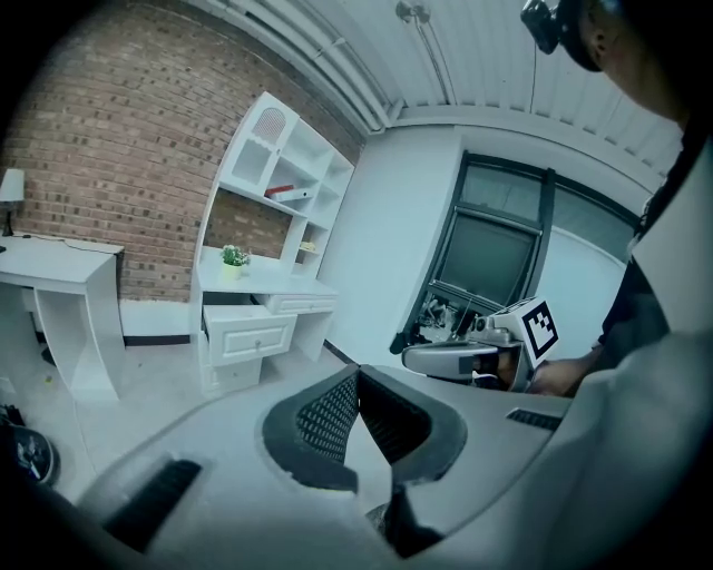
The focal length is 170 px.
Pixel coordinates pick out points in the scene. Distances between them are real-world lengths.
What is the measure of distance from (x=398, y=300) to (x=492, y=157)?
187.6cm

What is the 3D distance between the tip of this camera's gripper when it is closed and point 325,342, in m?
1.873

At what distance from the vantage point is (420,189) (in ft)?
4.530

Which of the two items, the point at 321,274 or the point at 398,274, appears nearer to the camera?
the point at 398,274

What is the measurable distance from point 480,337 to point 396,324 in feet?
4.274

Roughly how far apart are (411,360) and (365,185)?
74.67 inches

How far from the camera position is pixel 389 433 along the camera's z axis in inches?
2.75

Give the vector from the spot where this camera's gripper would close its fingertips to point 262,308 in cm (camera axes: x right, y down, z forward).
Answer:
(-57.7, 10.5, 82.2)

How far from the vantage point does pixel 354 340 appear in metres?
1.642

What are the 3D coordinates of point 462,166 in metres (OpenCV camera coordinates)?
(1.134, -1.248, 1.414)

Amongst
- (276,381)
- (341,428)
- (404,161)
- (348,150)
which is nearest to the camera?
(341,428)

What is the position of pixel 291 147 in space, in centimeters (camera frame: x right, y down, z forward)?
(-54.8, -113.3, 113.2)

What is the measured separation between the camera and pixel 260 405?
87.8 cm

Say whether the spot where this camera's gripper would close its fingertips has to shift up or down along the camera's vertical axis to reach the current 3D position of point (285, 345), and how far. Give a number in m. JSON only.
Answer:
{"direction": "down", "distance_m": 0.268}

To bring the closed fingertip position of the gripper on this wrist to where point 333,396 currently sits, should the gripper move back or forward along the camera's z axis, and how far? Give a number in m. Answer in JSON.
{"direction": "back", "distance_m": 0.038}

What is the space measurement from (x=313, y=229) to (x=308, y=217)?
0.312m

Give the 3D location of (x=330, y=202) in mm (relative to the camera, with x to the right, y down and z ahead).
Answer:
(-256, -779, 1521)

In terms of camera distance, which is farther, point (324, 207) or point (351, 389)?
point (324, 207)

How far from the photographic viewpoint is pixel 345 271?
1.729 meters

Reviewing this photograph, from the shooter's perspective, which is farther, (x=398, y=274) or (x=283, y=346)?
(x=398, y=274)

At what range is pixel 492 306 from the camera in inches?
51.38

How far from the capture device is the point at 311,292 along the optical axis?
1181 millimetres

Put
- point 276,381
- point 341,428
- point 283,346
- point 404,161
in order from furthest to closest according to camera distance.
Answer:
point 404,161 > point 276,381 > point 283,346 > point 341,428

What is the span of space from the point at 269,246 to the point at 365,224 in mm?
958

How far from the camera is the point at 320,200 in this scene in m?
1.536

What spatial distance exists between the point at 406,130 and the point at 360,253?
1.514 metres

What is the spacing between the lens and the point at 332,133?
1.401 meters
